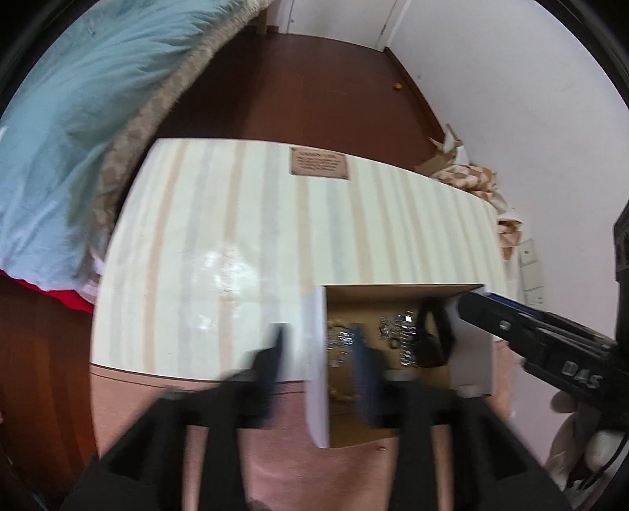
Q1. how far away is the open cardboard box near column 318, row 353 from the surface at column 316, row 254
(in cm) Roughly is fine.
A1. I'd say 12cm.

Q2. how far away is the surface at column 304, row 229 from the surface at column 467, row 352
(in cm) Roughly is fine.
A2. I'd say 23cm.

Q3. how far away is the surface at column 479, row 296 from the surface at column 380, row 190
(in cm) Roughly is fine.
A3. I'd say 21cm.

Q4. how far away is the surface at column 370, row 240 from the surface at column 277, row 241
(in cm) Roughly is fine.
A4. I'd say 10cm.

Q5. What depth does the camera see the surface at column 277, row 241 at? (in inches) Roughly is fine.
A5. It's about 10in away.

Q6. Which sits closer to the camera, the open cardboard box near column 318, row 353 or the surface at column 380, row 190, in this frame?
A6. That would be the open cardboard box near column 318, row 353.

